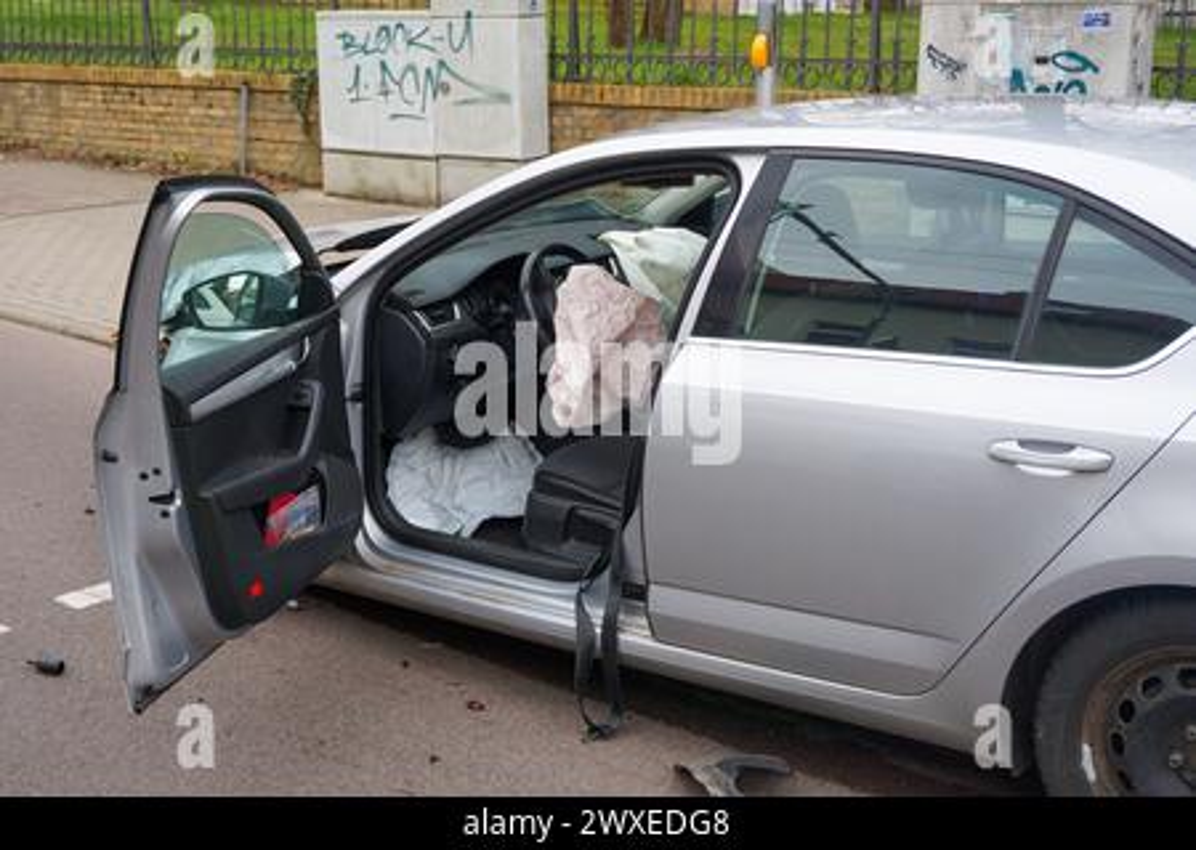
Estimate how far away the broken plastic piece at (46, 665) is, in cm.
406.2
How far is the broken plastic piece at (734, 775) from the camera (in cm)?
341.0
